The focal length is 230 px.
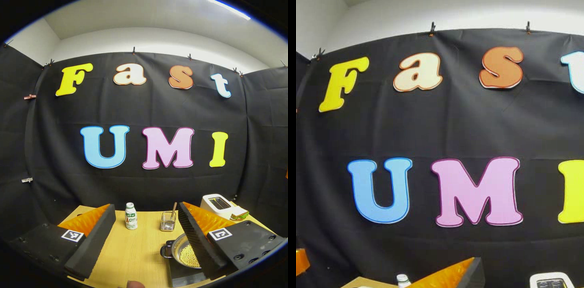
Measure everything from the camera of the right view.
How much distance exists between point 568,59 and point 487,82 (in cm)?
46.2

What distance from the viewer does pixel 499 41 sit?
1084 millimetres

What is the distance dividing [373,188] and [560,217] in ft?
2.818

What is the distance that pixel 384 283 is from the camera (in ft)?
2.968

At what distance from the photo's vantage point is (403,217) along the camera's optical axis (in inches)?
37.92

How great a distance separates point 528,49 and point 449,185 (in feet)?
2.884

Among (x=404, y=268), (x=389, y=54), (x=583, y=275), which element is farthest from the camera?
(x=389, y=54)

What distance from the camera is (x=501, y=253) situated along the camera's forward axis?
818 millimetres

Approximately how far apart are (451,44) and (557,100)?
2.218ft

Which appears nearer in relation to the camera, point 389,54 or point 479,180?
point 479,180

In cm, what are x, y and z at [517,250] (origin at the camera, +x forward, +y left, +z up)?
(80.1, -29.3, -51.7)

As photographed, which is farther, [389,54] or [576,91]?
[389,54]

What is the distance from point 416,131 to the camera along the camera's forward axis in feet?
3.396

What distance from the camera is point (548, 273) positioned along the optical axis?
1.779 ft

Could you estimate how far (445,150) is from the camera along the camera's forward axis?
981 millimetres

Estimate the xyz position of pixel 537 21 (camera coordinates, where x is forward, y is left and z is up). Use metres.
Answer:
(1.243, -0.563, 1.009)

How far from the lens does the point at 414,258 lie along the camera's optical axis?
916 millimetres

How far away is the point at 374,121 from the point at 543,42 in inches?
39.36

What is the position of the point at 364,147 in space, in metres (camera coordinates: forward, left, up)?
(1.041, 0.376, -0.010)

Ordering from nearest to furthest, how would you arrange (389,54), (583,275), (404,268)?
(583,275) → (404,268) → (389,54)

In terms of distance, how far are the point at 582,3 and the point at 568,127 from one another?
4.847 feet

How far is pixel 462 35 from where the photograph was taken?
1.130 m
